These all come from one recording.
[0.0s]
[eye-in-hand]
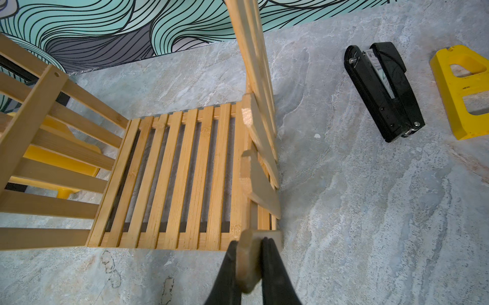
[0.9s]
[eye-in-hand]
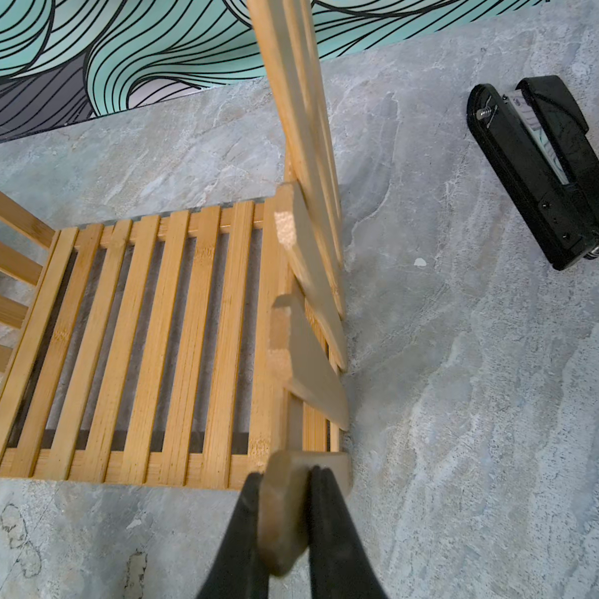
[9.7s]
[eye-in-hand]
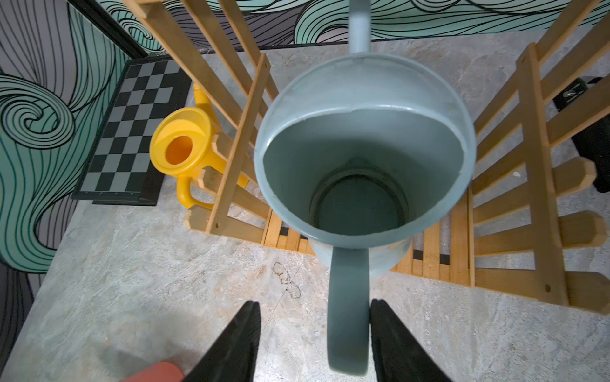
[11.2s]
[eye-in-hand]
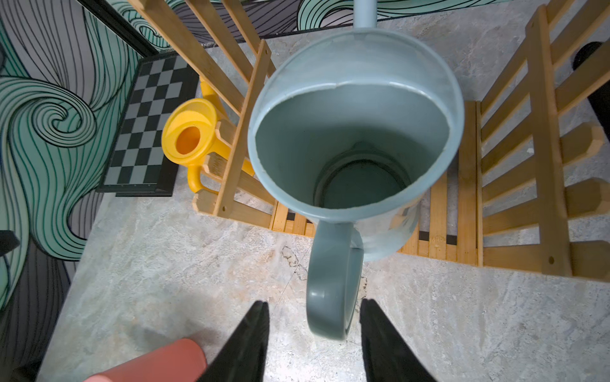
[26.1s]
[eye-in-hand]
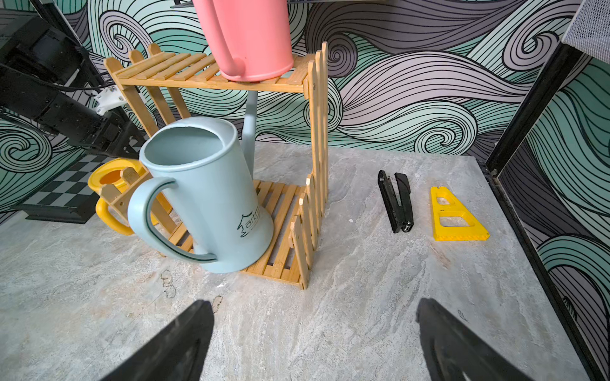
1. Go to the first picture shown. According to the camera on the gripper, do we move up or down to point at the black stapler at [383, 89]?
Up, in the camera frame.
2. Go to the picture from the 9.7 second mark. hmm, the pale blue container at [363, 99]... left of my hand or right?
Hmm, right.
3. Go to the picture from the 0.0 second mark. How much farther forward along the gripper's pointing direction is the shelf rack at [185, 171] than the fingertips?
Around 0.155 m forward.
